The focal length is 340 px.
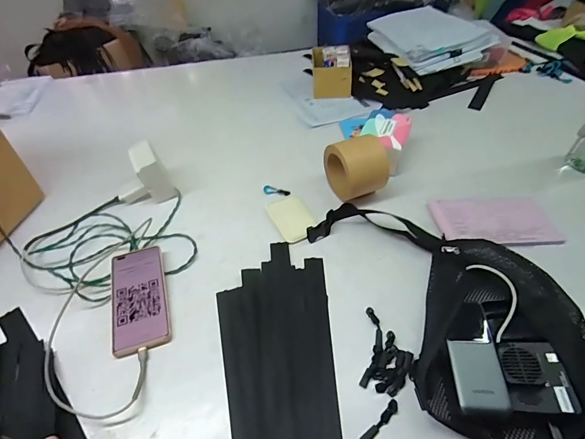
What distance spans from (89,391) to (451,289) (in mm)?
479

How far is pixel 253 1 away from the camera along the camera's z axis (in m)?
2.150

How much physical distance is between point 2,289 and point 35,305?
0.067 metres

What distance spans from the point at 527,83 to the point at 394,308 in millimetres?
790

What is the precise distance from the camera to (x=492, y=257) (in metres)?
0.483

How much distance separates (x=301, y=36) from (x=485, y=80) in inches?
62.18

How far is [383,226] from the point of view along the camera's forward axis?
0.579 meters

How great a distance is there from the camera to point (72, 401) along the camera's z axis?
414 mm

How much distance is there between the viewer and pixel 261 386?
41.8 centimetres

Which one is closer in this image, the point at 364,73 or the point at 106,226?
the point at 106,226

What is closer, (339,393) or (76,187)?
(339,393)

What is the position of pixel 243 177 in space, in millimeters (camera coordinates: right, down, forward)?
(-101, -86, 707)

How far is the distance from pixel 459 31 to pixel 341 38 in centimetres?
103.9

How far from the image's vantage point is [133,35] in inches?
69.94

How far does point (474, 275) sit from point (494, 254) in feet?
0.156

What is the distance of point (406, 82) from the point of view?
2.866ft

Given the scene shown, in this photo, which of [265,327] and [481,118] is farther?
[481,118]

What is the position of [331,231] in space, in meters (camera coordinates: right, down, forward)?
(0.068, 0.020, 0.598)

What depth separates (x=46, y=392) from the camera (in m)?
0.405

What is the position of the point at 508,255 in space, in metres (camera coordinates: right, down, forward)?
(0.315, 0.052, 0.505)

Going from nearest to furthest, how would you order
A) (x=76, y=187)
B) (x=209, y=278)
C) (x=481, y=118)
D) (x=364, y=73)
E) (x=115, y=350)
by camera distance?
(x=115, y=350) < (x=209, y=278) < (x=76, y=187) < (x=481, y=118) < (x=364, y=73)

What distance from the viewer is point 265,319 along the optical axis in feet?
1.570

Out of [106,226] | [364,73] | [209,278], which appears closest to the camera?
[209,278]
